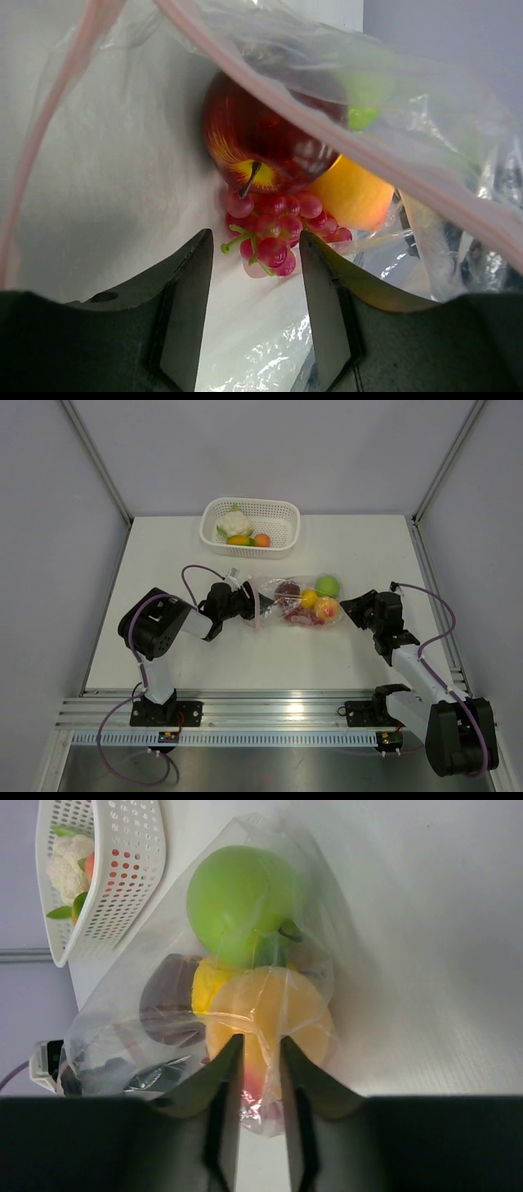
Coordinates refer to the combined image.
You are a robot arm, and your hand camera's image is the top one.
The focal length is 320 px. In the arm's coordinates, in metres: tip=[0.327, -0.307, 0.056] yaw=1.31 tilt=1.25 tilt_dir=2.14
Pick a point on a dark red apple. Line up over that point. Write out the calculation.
Dark red apple: pixel (262, 139)
Spot straight below the gripper: (176, 230)
Error right in the image: about 0.007 m
Error up in the image: about 0.047 m
Image right, in the arm's axes = (cos(yaw), sin(yaw)) = (cos(1.31), sin(1.31)) = (0.258, 0.966)
Image up, in the arm's axes = (-sin(yaw), cos(yaw)) = (-0.966, 0.258)
Move = error right * image right + error up * image up = 0.007 * (0.258, 0.966) + 0.047 * (-0.966, 0.258) = (-0.044, 0.019) m
Goal = tip + move = (0.327, -0.307) + (-0.044, 0.019) = (0.283, -0.288) m
Distance to move = sqrt((-0.044)^2 + 0.019^2) = 0.048 m
Lined up before the move (within 0.02 m)? 0.048 >= 0.02, so no
